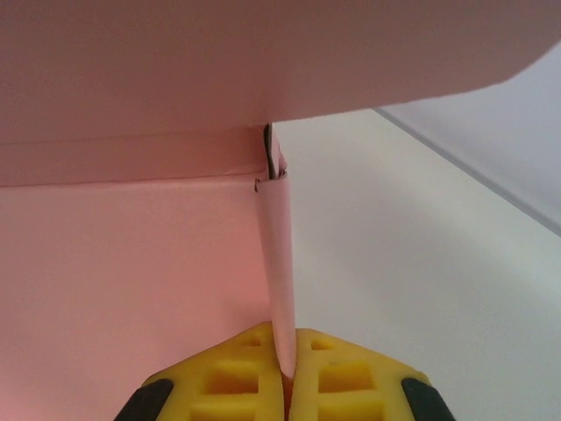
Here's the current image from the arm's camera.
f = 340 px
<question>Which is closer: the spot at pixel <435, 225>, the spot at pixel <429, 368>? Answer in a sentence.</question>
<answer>The spot at pixel <429, 368> sits closer.</answer>
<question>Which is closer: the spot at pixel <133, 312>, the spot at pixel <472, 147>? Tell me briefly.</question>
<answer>Going with the spot at pixel <133, 312>.</answer>
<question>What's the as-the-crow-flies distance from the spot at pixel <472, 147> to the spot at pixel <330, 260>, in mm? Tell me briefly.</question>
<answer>Estimated: 296 mm.</answer>
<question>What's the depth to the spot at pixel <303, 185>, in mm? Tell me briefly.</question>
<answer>423 mm, roughly.</answer>
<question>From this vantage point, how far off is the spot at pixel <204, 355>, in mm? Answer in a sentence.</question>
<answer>I'd say 73 mm.</answer>
